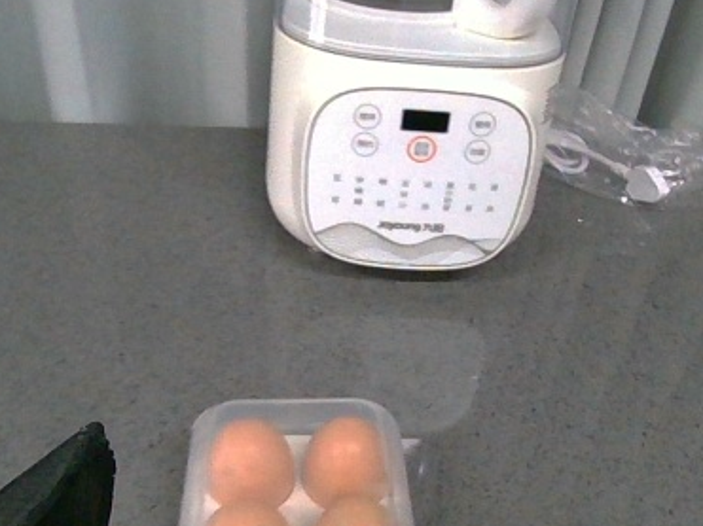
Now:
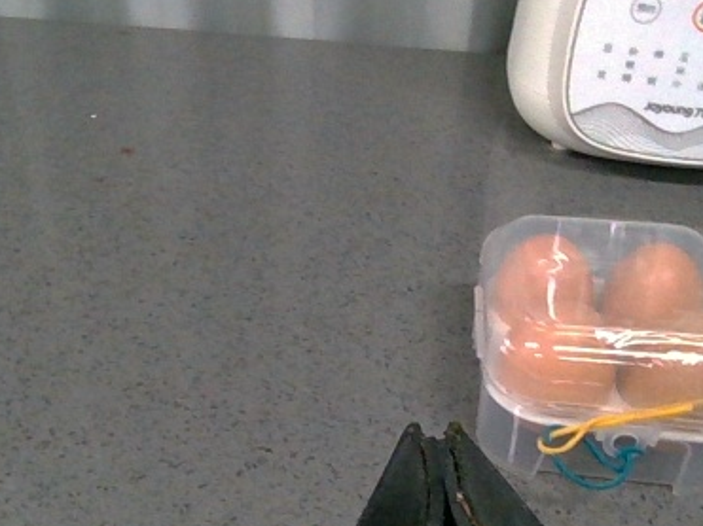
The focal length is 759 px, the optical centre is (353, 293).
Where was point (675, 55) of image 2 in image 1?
[397, 182]
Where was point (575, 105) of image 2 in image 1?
[316, 225]
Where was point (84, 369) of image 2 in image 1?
out of view
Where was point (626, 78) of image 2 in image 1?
[357, 202]
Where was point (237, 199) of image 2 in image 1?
out of view
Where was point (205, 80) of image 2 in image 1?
out of view
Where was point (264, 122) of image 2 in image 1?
[29, 242]
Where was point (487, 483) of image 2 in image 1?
on the gripper
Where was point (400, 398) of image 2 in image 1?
out of view
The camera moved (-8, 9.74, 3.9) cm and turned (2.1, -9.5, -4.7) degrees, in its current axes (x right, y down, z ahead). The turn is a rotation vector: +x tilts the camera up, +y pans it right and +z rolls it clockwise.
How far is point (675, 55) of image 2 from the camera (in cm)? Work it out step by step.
Match in image 1: (397, 182)
Lens distortion: small
With the camera's turn undone = (397, 182) rotated by (-2.1, 9.5, 4.7) degrees = (533, 217)
Disparity in y = 217 - 55 = 162 px
Pixels from centre = 217 - 293 = -76 px
Depth = (focal length * move down - pixels from centre * move ahead) / disparity = (759 * 9.74 - (-76) * 3.9) / 162 = (7392.66 - (-296.4)) / 162 = 7689.06 / 162 = 47.5 cm
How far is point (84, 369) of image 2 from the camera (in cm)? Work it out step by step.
Match in image 1: out of view, so can't triangulate
Depth ≈ 33.3 cm
